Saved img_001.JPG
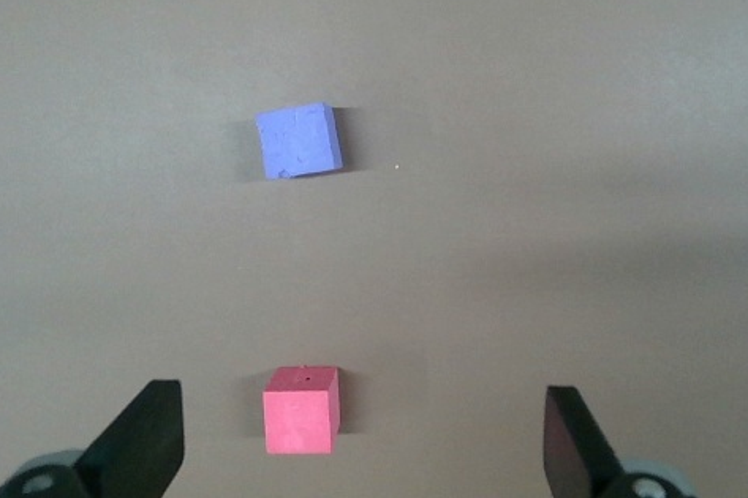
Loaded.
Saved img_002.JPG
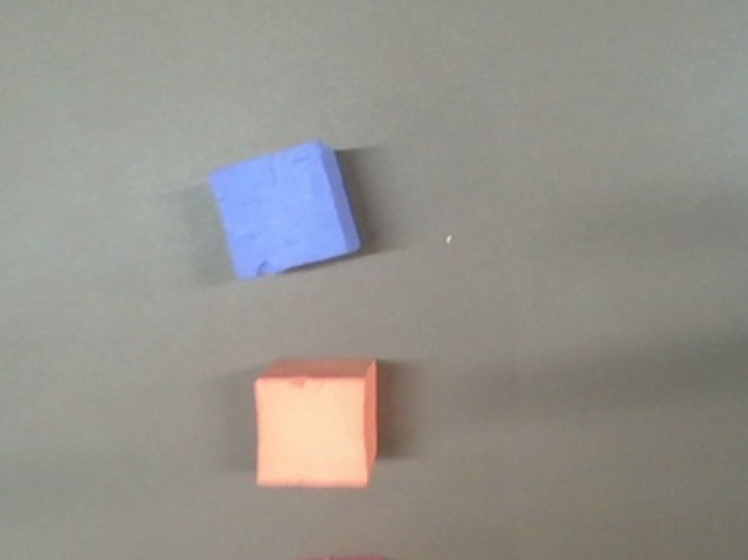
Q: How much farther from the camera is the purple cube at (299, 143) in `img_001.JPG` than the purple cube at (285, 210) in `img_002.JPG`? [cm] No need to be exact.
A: 13 cm.
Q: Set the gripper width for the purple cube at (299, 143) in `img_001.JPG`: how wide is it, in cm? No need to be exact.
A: 7 cm.
